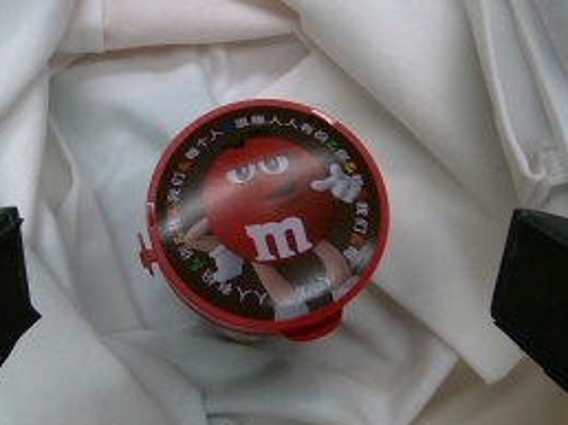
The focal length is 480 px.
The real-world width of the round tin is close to 6.2 cm.
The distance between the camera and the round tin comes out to 12.3 cm.
